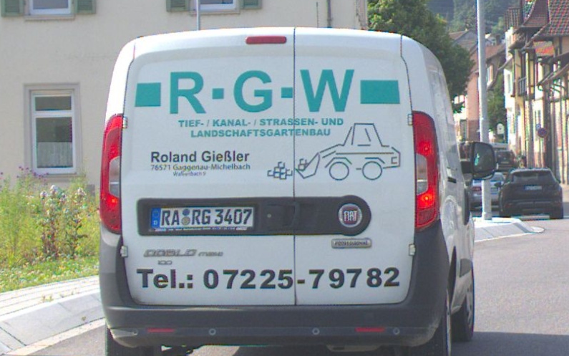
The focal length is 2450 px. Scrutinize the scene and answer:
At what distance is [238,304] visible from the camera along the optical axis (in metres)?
11.7

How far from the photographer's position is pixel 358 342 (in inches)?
455

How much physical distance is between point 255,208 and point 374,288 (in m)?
0.68

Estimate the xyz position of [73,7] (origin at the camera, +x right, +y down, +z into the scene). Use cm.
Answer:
(-538, -431, 6268)

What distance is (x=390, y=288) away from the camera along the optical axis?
38.0ft

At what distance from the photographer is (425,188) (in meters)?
11.6

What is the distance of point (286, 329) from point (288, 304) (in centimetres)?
14

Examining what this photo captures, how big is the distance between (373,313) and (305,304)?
12.9 inches

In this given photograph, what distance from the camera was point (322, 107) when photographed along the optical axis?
11.7m

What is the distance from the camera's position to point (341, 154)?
11.6 m

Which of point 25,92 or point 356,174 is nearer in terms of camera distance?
point 356,174

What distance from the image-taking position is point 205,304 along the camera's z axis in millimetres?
11717

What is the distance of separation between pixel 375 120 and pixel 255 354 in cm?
124

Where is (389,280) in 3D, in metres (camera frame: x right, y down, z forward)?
(0.49, 0.48, 11.57)

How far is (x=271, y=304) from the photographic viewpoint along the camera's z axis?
11686 mm

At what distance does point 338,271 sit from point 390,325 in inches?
14.1

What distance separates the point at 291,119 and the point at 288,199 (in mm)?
376

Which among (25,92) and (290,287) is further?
(25,92)

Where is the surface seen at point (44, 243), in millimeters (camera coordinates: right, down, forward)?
(-2600, 706, 26732)

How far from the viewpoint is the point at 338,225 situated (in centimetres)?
1161
